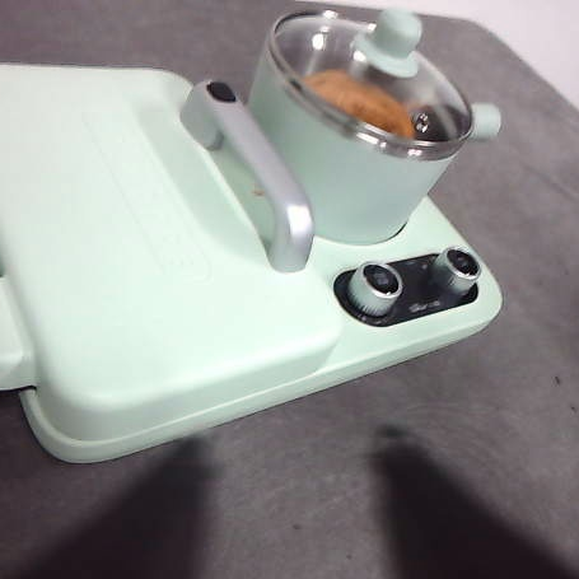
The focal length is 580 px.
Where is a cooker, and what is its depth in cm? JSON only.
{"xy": [131, 306], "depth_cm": 28.4}
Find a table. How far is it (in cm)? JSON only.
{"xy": [541, 421], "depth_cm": 46.2}
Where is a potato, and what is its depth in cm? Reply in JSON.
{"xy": [356, 102], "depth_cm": 39.3}
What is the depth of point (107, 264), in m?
0.294
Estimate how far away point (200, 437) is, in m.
0.351
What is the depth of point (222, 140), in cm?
36.7
